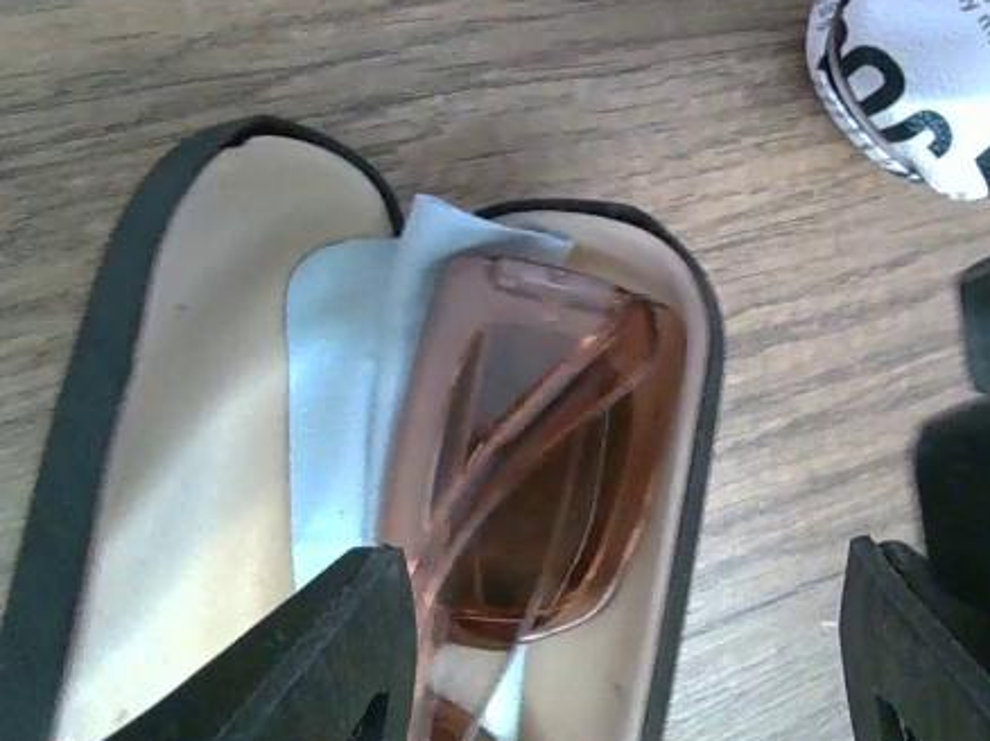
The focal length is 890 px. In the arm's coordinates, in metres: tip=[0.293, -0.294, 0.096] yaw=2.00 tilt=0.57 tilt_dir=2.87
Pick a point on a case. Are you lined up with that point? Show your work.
Case: pixel (204, 674)
Where the gripper would land: (505, 485)
Gap right in the picture ≈ -0.040 m
Gap up in the picture ≈ 0.006 m, after correcting for the viewing angle (in raw pixels, the point is below the landing spot)
Picture right, in the arm's axes = (cos(yaw), sin(yaw)) = (cos(2.00), sin(2.00)) = (-0.416, 0.909)
Picture up, in the arm's axes = (-sin(yaw), cos(yaw)) = (-0.909, -0.416)
Move = gap right × picture right + gap up × picture up = -0.040 × (-0.416, 0.909) + 0.006 × (-0.909, -0.416) = (0.011, -0.039) m
New position = tip + move = (0.293, -0.294) + (0.011, -0.039) = (0.304, -0.333) m
Distance to move = √(0.011² + (-0.039)²) = 0.041 m
Lined up (within 0.02 m)? 0.041 ≥ 0.02, so no
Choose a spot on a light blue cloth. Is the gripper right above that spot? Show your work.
Light blue cloth: pixel (360, 294)
Where the gripper would land: (505, 485)
Gap right in the picture ≈ -0.021 m
Gap up in the picture ≈ 0.032 m
Picture right, in the arm's axes = (cos(yaw), sin(yaw)) = (cos(2.00), sin(2.00)) = (-0.416, 0.909)
Picture up, in the arm's axes = (-sin(yaw), cos(yaw)) = (-0.909, -0.416)
Move = gap right × picture right + gap up × picture up = -0.021 × (-0.416, 0.909) + 0.032 × (-0.909, -0.416) = (-0.020, -0.032) m
New position = tip + move = (0.293, -0.294) + (-0.020, -0.032) = (0.273, -0.326) m
Distance to move = √((-0.020)² + (-0.032)²) = 0.038 m
Lined up (within 0.02 m)? 0.038 ≥ 0.02, so no
